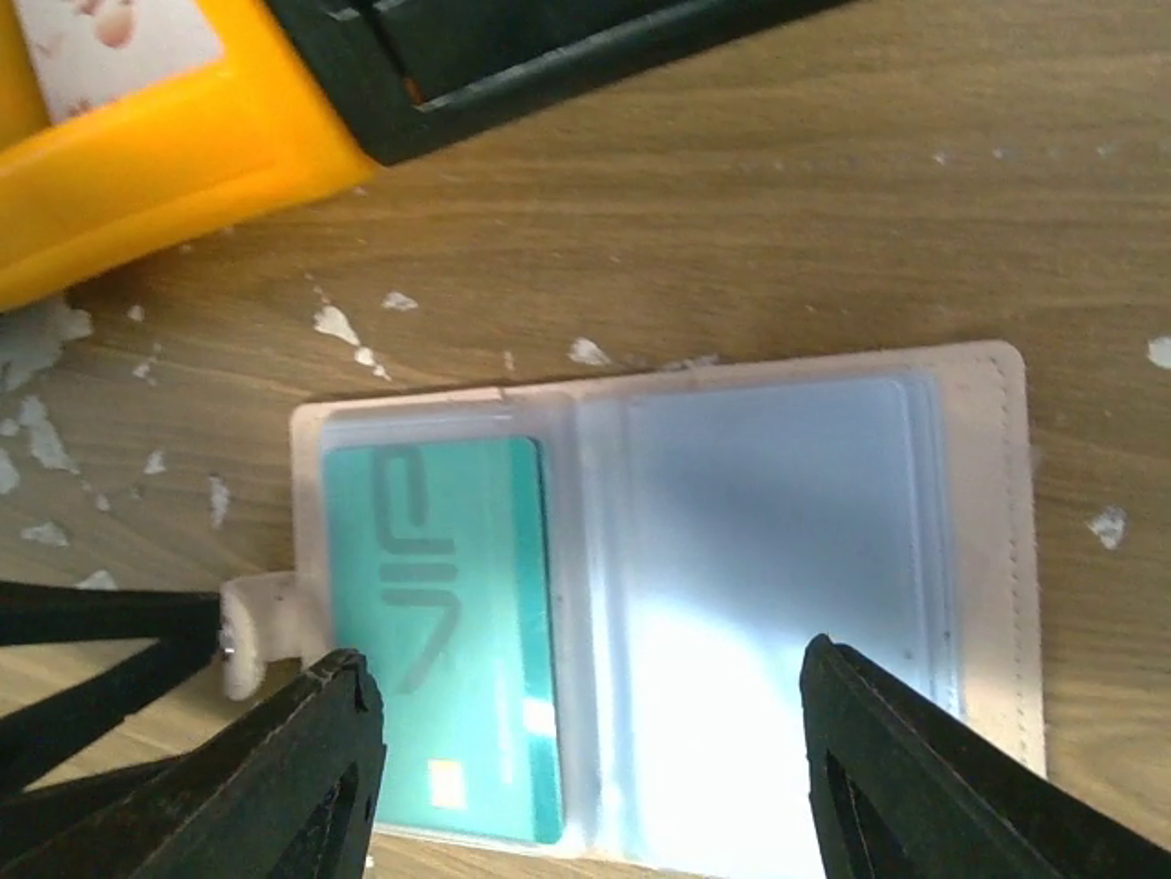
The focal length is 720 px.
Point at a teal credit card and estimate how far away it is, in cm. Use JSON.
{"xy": [436, 522], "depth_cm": 15.6}
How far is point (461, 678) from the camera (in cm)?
15.5
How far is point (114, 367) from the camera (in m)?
0.20
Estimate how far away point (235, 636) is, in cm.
16.9
